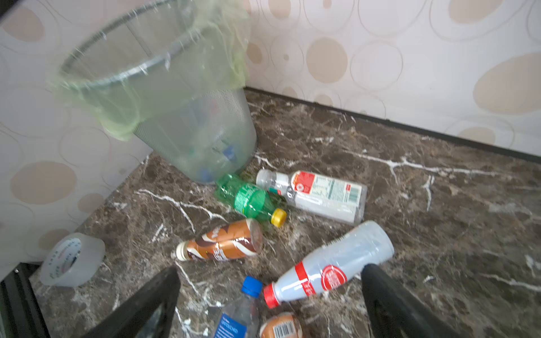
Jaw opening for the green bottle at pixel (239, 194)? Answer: 0.054 m
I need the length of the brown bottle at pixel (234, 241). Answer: 0.170 m
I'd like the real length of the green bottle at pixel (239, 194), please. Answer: 0.158 m
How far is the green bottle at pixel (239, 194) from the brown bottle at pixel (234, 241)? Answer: 0.081 m
